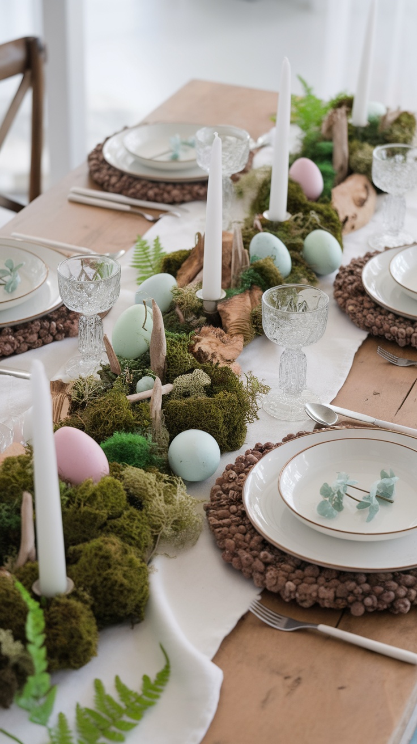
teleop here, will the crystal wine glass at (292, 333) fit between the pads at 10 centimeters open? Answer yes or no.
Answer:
yes
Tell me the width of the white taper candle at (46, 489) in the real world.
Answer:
around 2 centimeters
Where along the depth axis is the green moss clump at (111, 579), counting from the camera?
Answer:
around 125 centimeters
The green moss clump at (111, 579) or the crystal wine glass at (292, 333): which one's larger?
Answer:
the crystal wine glass
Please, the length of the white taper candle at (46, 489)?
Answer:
around 23 centimeters
